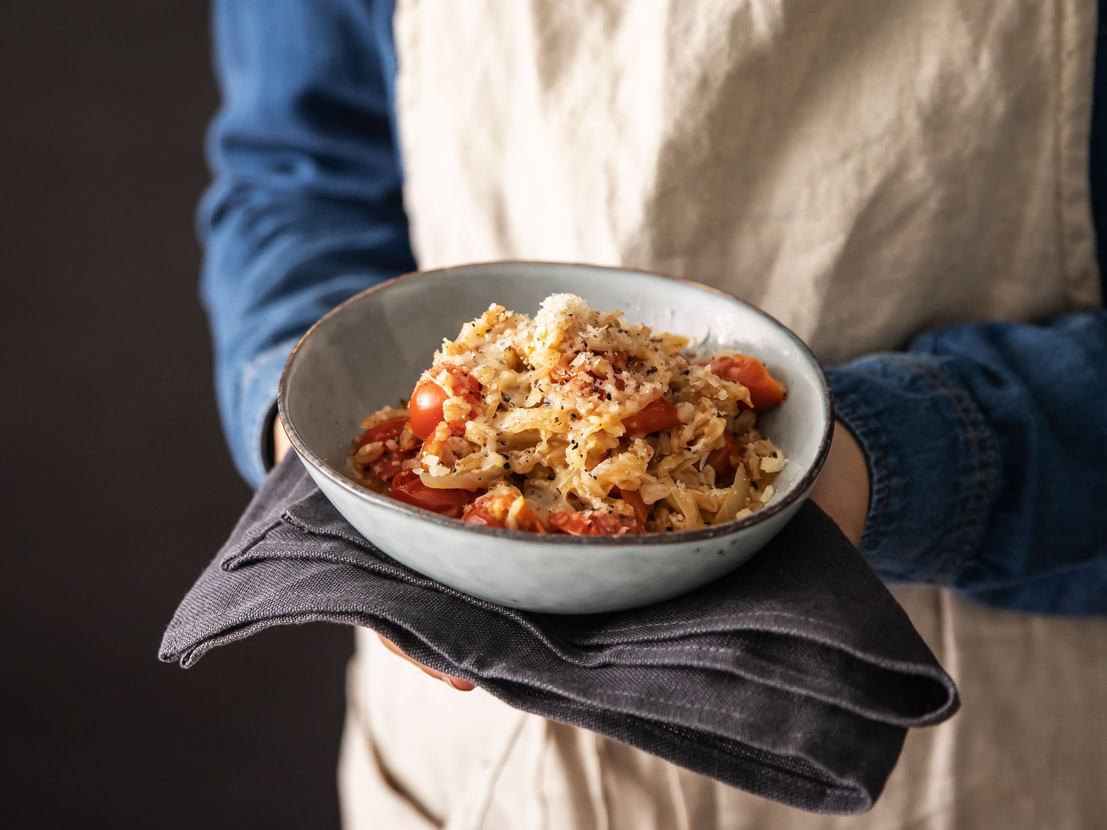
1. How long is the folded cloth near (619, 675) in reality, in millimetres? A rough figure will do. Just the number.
244
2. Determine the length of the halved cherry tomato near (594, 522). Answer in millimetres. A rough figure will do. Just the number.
30
